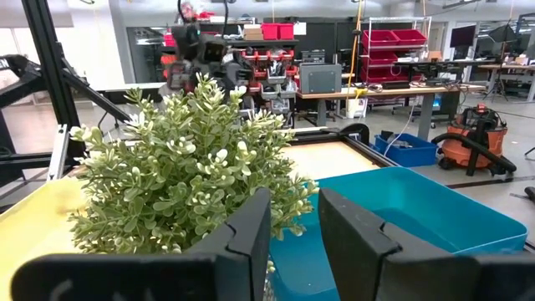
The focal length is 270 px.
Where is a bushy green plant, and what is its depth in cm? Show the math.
Position in the image: (170, 183)
Endpoints: (81, 178), (281, 152)
Size in the image = √((281 - 81)² + (178 - 152)²) = 202 px
Real size ≈ 13.7 cm
Depth = focal length · real size / size in the image = 270 · 13.7 / 202 = 18.3 cm
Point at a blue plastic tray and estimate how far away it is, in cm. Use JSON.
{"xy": [443, 216], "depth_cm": 35.5}
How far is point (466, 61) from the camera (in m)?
2.913
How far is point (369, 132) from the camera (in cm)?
76.7
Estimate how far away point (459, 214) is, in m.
0.333
